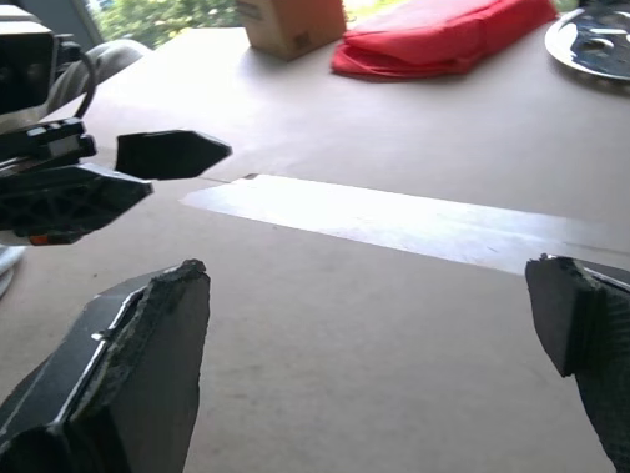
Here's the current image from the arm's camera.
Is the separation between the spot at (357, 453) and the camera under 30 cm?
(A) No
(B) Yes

B

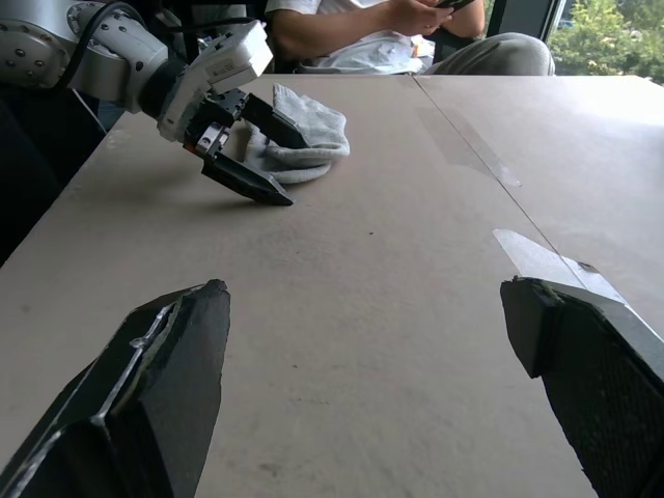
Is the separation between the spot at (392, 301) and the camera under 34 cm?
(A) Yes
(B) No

A

